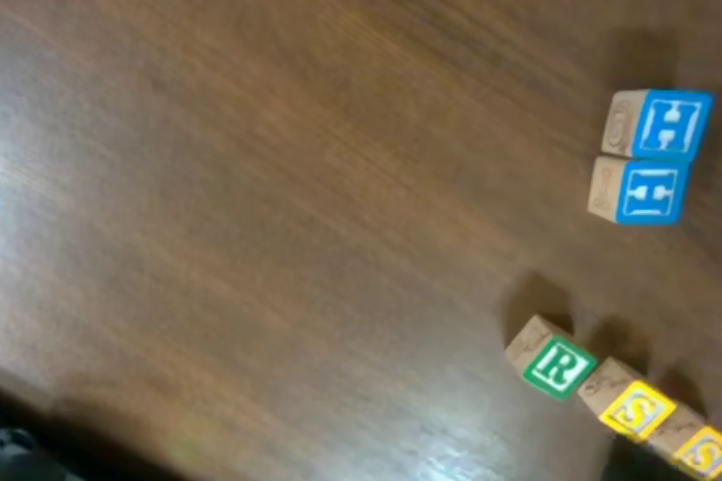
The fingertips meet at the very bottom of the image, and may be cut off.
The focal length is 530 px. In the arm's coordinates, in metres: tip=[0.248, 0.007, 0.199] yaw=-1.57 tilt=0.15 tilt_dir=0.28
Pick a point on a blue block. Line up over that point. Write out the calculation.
Blue block: at (677, 110)
Where the gripper would land: (332, 238)
Error right in the image ≈ 0.160 m
Error up in the image ≈ 0.069 m
Image right, in the arm's axes = (cos(yaw), sin(yaw)) = (cos(-1.57), sin(-1.57)) = (0.001, -1.000)
Image up, in the arm's axes = (-sin(yaw), cos(yaw)) = (1.000, 0.001)
Move = error right · image right + error up · image up = 0.160 · (0.001, -1.000) + 0.069 · (1.000, 0.001) = (0.069, -0.160) m
Target = tip + move = (0.248, 0.007) + (0.069, -0.160) = (0.317, -0.153) m
Length of the move = √(0.069² + (-0.160)²) = 0.174 m
Lined up already (within 0.02 m)? 0.174 ≥ 0.02, so no
